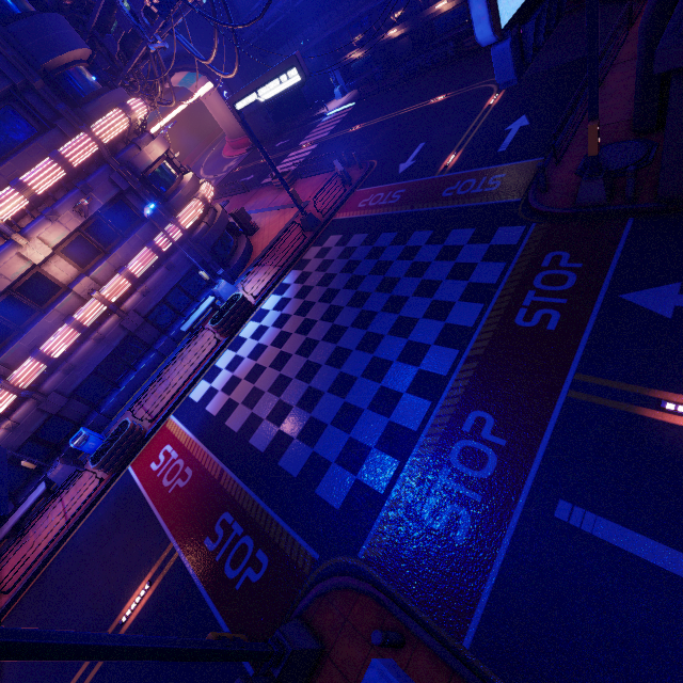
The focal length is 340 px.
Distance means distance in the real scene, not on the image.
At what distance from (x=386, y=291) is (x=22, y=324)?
16.1 m

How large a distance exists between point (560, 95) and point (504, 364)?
49.7 feet

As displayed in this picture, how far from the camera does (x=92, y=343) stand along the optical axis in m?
16.6

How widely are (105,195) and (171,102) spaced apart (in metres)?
9.70

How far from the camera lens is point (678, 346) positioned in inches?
289

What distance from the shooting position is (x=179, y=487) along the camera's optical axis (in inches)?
487

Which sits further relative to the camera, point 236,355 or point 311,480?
point 236,355

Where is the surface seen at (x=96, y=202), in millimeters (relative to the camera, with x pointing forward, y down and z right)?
(15766, -6429, -11307)

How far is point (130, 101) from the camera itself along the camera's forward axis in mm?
16141

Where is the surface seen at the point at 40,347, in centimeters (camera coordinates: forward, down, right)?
(1495, 26, -1320)

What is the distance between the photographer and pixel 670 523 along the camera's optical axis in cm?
578

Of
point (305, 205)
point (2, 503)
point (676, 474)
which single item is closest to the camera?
point (2, 503)

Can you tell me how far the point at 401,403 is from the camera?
988cm

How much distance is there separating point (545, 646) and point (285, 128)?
50.1 metres

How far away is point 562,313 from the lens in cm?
913

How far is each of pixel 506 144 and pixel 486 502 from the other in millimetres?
15667

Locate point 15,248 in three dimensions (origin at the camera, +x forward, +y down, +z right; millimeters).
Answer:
(14180, -3877, -13537)

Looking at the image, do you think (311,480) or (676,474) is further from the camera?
(311,480)

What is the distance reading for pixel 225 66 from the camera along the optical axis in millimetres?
39688

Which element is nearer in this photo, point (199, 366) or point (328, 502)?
point (328, 502)

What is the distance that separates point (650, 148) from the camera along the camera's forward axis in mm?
10789

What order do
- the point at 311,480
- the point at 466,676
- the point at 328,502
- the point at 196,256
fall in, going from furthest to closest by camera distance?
the point at 196,256, the point at 311,480, the point at 328,502, the point at 466,676

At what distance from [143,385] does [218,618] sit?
43.1ft
